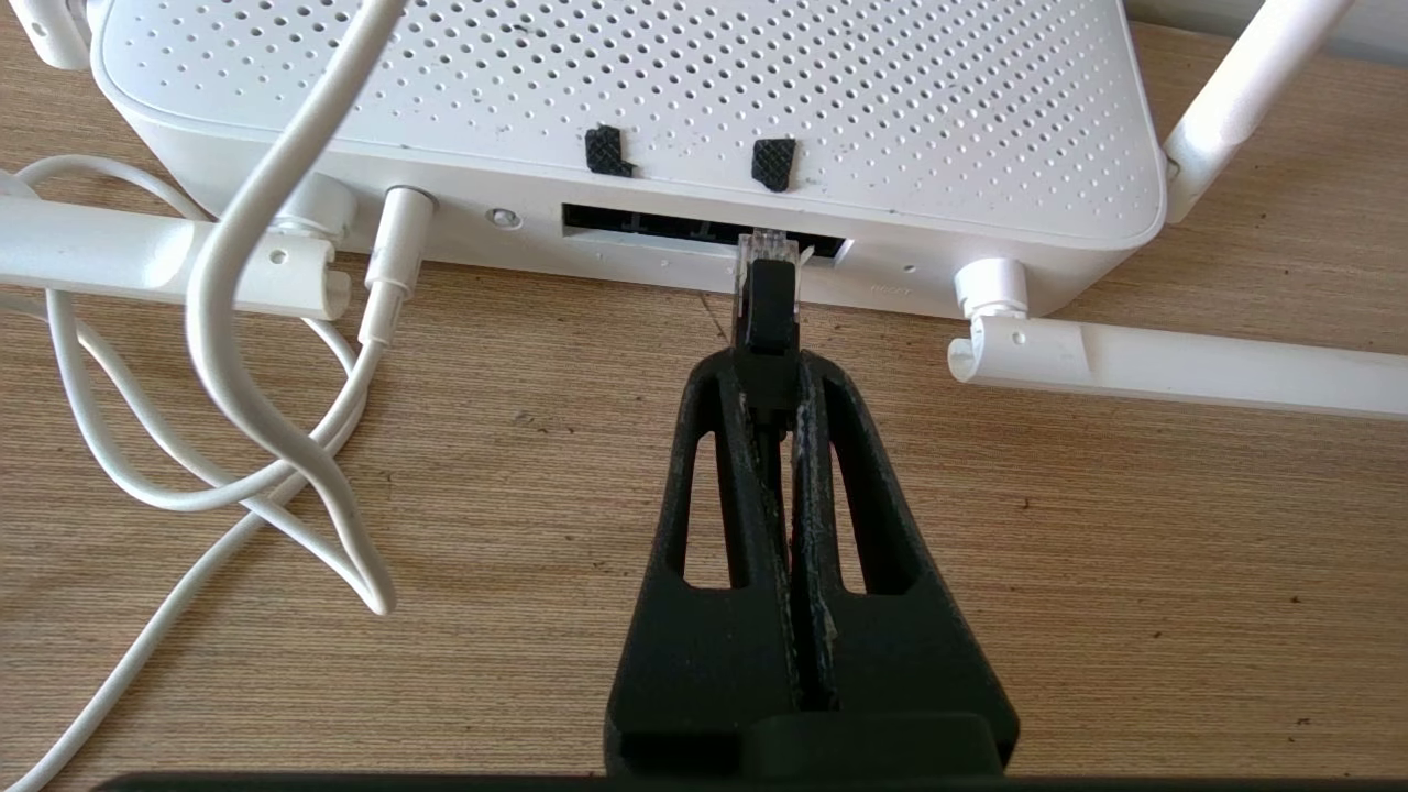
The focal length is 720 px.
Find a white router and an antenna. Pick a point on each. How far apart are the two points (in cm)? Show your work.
White router: at (911, 130), depth ≈ 14.1 cm
Antenna: at (1200, 141), depth ≈ 15.6 cm
Gap in the image plane ≈ 6.8 cm
Depth gap = 15.6 - 14.1 = 1.5 cm
Distance = sqrt(gap in the image plane^2 + depth gap^2) = sqrt(6.8^2 + 1.5^2) = 7.0 cm
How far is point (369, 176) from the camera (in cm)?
12.9
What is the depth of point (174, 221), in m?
0.122
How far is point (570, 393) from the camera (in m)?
0.149
